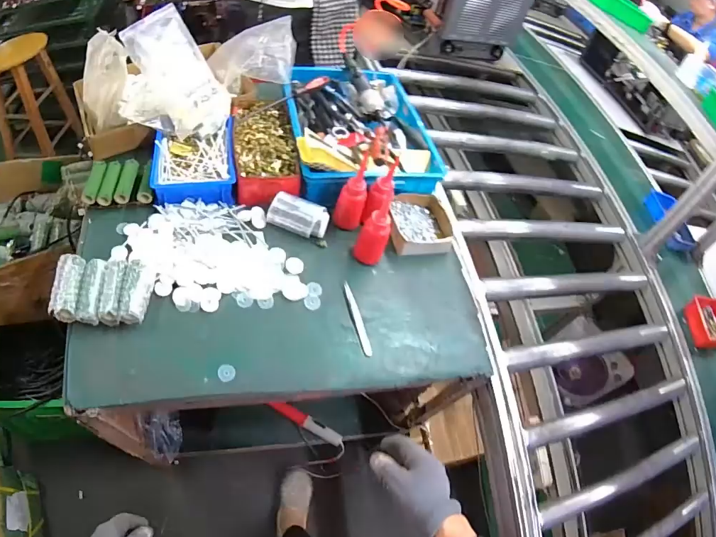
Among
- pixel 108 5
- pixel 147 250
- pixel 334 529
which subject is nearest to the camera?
pixel 147 250

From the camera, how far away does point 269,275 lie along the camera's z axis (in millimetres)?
701

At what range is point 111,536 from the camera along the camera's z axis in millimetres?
389

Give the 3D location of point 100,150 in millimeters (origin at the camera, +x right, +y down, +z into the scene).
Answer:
(-502, -255, 745)

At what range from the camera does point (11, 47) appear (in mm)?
1134

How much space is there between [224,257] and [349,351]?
255 millimetres

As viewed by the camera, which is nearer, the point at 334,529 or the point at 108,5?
the point at 334,529

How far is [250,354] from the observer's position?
62.7 centimetres

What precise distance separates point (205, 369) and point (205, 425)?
406 mm

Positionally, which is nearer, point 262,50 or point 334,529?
point 262,50

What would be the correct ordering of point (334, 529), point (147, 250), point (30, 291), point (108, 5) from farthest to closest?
1. point (108, 5)
2. point (334, 529)
3. point (30, 291)
4. point (147, 250)

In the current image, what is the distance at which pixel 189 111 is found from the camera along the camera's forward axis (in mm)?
753

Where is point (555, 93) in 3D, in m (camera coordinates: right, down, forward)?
(0.844, -0.736, 1.585)

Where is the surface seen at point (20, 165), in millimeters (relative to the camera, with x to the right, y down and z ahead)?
(-866, -309, 876)

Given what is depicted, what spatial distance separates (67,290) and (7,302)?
1.631 feet

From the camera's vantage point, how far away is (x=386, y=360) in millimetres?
670

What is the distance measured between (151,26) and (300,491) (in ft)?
4.00

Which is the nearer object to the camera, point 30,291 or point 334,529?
point 30,291

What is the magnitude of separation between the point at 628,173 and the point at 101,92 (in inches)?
65.45

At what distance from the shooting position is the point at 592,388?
1.62 m

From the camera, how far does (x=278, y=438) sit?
985 mm

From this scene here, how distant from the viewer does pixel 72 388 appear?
1.701 ft

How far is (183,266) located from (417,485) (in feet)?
1.59
